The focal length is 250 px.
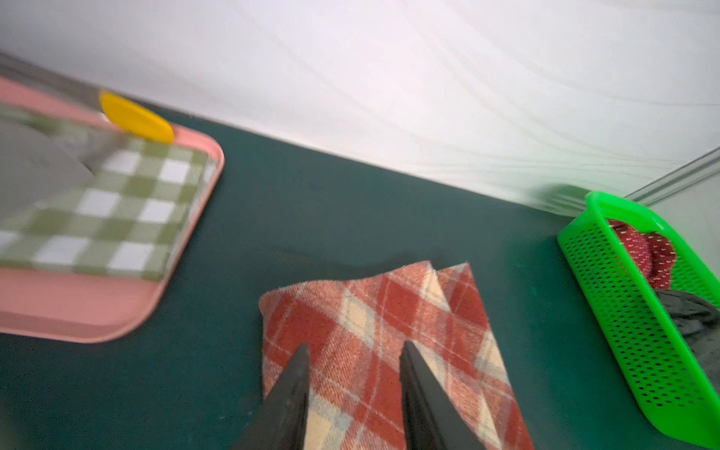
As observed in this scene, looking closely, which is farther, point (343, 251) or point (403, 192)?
point (403, 192)

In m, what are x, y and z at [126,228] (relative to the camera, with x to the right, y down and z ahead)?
(-0.205, 0.007, 0.223)

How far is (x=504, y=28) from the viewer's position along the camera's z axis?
11.11 inches

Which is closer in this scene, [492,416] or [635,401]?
[492,416]

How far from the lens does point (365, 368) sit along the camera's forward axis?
0.763 feet

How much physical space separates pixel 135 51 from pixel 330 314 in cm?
34.4

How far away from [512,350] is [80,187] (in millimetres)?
495

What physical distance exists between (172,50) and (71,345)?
0.282m

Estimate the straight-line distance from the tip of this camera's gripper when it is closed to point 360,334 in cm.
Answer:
16.2

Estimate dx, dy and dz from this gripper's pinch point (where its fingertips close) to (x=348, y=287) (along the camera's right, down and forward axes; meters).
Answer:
(-0.010, 0.018, 0.175)

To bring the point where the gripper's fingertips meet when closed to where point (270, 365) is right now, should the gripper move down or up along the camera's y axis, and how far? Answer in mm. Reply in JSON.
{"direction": "down", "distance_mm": 65}

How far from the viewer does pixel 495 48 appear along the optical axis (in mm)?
298

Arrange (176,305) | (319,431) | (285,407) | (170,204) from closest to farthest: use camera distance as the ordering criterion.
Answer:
1. (285,407)
2. (319,431)
3. (176,305)
4. (170,204)

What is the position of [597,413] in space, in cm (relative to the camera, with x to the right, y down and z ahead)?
(31.1, 23.5, 32.5)

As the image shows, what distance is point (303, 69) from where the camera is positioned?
305 millimetres

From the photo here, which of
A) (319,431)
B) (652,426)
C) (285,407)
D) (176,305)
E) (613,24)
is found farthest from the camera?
(652,426)

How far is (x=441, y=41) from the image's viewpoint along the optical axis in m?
0.288

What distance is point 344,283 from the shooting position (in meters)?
0.272

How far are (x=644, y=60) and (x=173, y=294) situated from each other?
0.591m

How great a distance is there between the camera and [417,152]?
1.341 feet

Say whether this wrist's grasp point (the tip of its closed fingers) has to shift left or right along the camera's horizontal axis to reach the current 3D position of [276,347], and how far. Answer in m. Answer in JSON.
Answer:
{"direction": "left", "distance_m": 0.070}

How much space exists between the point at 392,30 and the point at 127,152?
1.002 feet

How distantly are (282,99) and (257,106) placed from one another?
35 millimetres

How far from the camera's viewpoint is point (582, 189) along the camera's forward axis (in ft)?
1.673

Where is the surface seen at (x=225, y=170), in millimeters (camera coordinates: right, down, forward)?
(-157, -55, 301)

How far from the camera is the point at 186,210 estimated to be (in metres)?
0.250

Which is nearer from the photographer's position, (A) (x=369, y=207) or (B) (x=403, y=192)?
(A) (x=369, y=207)
